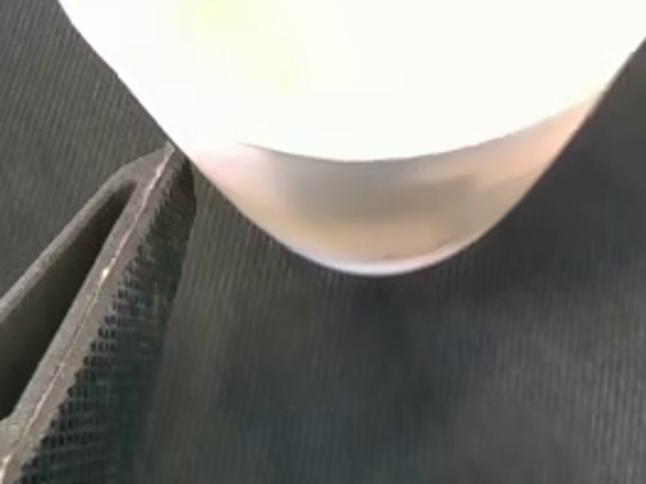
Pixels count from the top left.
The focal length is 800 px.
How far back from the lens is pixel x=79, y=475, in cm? 8.7 cm
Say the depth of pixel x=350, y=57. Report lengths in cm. 11.5 cm
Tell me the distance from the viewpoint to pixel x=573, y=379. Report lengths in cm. 16.2 cm
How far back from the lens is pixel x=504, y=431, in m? 0.161 m
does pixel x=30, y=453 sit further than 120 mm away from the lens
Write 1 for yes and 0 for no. 0
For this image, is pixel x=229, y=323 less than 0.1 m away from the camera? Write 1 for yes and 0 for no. 0
